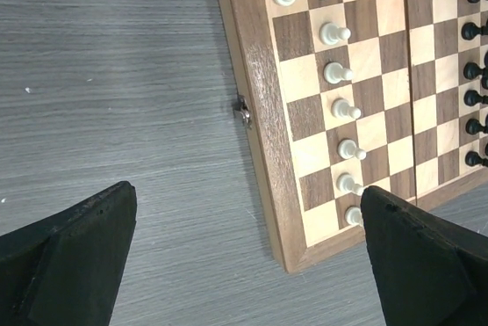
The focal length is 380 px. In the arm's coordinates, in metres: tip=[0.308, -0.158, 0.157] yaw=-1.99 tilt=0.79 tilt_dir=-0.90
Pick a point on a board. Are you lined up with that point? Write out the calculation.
Board: at (405, 83)
Spot straight below the gripper: (167, 135)
Error right in the picture ~ 0.197 m
Error up in the picture ~ 0.036 m
Picture right, in the arm's axes = (cos(yaw), sin(yaw)) = (cos(-1.99), sin(-1.99)) = (-0.407, -0.913)
Picture up, in the arm's axes = (-sin(yaw), cos(yaw)) = (0.913, -0.407)
Move = error right * picture right + error up * picture up = 0.197 * (-0.407, -0.913) + 0.036 * (0.913, -0.407) = (-0.047, -0.195) m
Goal = tip + move = (0.308, -0.158) + (-0.047, -0.195) = (0.261, -0.353) m
Length of the move = sqrt((-0.047)**2 + (-0.195)**2) = 0.201 m
Lined up (within 0.02 m)? 0.201 >= 0.02, so no
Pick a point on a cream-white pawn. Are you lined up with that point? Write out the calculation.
Cream-white pawn: at (345, 111)
Spot straight below the gripper: (167, 135)
Error right in the picture ~ 0.130 m
Error up in the picture ~ 0.016 m
Picture right, in the arm's axes = (cos(yaw), sin(yaw)) = (cos(-1.99), sin(-1.99)) = (-0.407, -0.913)
Picture up, in the arm's axes = (-sin(yaw), cos(yaw)) = (0.913, -0.407)
Move = error right * picture right + error up * picture up = 0.130 * (-0.407, -0.913) + 0.016 * (0.913, -0.407) = (-0.038, -0.125) m
Goal = tip + move = (0.308, -0.158) + (-0.038, -0.125) = (0.270, -0.283) m
Length of the move = sqrt((-0.038)**2 + (-0.125)**2) = 0.131 m
Lined up (within 0.02 m)? 0.131 >= 0.02, so no
